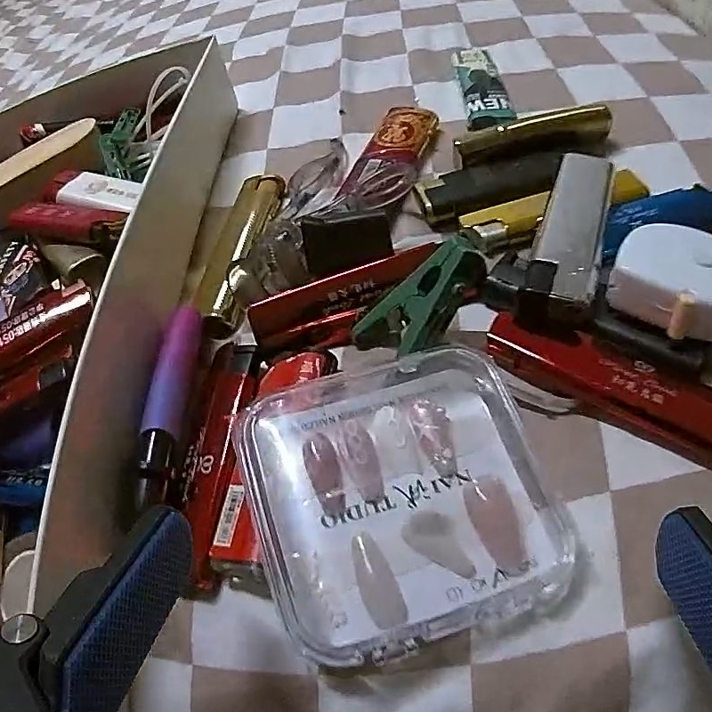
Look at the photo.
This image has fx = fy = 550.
Measure the width of the container near (404,510) from the image.
About 7.3 cm
Edge to edge, how wide is the green clip?
About 2.0 cm
What's nearer the camera in this picture, the green clip or the container near (404,510)?
The container
What depth does the camera see the long white box near (142,289) at?
About 16.9 cm
I need the actual distance from the green clip near (414,313) to the container near (404,510), not the on-screen one.
About 5.6 cm
